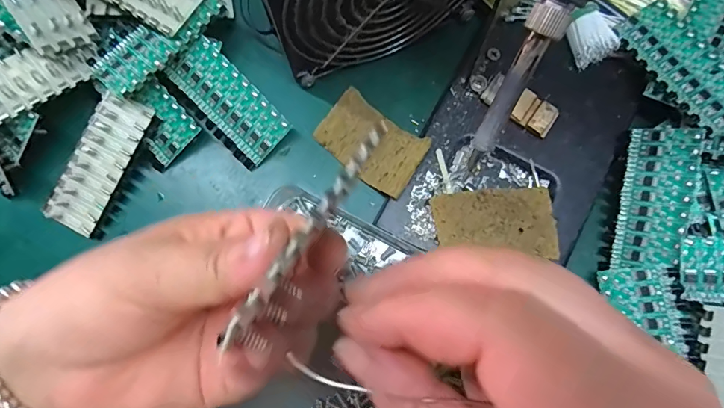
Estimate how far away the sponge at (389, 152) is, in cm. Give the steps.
Endpoints: (327, 113), (414, 172)
Actual size: about 6.0 cm
Size in pixels = sqrt((414 - 327)^2 + (172 - 113)^2) = 105 px
Focal length: about 430 px
Depth = focal length * actual size / size in pixels = 430 * 6.0 / 105 = 24.6 cm
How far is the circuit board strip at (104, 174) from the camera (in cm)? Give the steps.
Endpoints: (130, 101), (65, 226)
Actual size: about 7.9 cm
Size in pixels = sqrt((130 - 65)^2 + (226 - 101)^2) = 141 px
Depth = focal length * actual size / size in pixels = 430 * 7.9 / 141 = 24.1 cm
